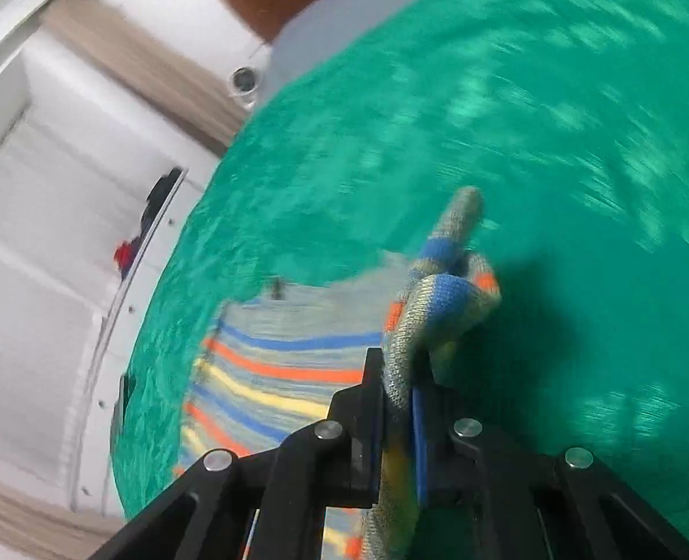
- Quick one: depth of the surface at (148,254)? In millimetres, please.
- Approximately 1983 millimetres.
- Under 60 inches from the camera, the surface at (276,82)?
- yes
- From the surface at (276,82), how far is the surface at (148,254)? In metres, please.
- Straight line: 1.387 metres.
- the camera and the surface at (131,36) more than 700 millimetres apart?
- yes
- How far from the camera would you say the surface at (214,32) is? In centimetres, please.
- Around 167.7 centimetres.
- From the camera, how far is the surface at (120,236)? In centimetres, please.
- Looks like 230.0 centimetres.
